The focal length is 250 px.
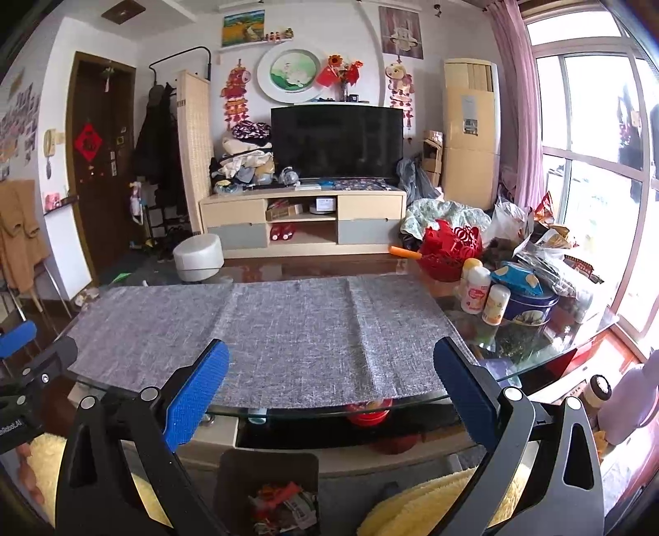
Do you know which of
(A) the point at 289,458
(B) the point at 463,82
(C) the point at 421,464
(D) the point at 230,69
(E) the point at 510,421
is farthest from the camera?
(D) the point at 230,69

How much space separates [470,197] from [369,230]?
88.5 centimetres

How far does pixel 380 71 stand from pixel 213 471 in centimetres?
270.1

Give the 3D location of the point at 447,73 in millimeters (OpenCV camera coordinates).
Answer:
(942, -1578, 1395)

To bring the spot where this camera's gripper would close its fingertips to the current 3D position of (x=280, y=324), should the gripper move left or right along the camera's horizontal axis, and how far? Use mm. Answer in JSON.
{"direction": "left", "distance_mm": 104}

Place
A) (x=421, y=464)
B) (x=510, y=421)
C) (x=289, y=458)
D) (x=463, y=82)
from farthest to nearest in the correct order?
(x=463, y=82), (x=421, y=464), (x=289, y=458), (x=510, y=421)

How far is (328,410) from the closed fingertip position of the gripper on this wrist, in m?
0.263

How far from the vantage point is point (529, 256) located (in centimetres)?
50.0

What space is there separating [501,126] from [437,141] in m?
0.625

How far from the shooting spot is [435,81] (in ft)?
5.554

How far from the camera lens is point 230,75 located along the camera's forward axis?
161.1 cm

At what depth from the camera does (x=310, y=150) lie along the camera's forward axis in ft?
6.128

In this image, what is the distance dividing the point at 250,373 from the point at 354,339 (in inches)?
8.01

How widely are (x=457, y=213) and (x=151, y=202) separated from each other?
2614 millimetres

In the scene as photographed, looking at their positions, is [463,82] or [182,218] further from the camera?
[182,218]

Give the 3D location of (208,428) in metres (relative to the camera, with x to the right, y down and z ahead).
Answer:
(-0.262, 0.339, 0.429)

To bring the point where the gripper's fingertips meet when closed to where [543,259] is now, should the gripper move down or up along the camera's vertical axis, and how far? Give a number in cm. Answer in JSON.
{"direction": "up", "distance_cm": 6.7}

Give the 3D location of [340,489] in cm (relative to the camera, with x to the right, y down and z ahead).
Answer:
(2.8, 55.7, 47.2)

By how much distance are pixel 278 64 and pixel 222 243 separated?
161.7 centimetres

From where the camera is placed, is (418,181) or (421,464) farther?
(418,181)

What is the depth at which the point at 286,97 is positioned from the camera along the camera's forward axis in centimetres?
176.6

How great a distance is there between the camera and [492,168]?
1.540 metres

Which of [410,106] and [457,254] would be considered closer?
[457,254]

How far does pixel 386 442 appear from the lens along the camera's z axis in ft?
1.520

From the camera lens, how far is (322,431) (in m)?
0.457

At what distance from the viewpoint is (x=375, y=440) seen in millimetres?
434

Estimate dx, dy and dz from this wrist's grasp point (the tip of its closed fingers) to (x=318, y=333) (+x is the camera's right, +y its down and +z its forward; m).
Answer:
(-0.021, 0.086, 0.363)
